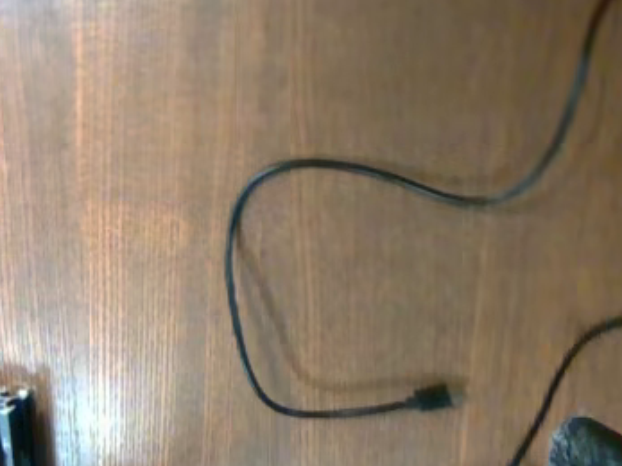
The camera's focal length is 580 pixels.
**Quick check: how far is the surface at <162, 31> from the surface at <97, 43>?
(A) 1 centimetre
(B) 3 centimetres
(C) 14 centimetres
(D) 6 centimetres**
(B) 3 centimetres

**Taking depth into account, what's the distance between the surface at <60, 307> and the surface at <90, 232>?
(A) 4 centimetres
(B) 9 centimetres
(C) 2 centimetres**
(A) 4 centimetres

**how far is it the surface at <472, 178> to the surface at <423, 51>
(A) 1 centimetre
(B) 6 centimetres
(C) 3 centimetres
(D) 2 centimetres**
(B) 6 centimetres

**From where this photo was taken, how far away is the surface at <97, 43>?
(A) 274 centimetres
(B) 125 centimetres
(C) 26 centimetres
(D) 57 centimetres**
(C) 26 centimetres

